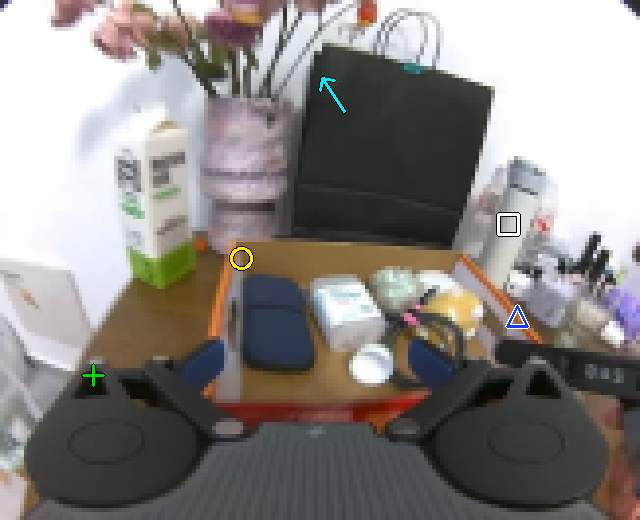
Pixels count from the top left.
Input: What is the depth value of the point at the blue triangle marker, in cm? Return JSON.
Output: {"value_cm": 29.0}
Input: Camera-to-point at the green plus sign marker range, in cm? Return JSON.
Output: {"value_cm": 7.1}
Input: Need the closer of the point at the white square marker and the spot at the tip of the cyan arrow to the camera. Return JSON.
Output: {"value": "spot at the tip of the cyan arrow"}
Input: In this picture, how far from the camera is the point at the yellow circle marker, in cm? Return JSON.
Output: {"value_cm": 35.8}
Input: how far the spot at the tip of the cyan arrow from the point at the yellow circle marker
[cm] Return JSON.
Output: {"value_cm": 25.0}
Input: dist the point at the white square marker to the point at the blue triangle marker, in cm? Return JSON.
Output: {"value_cm": 17.3}
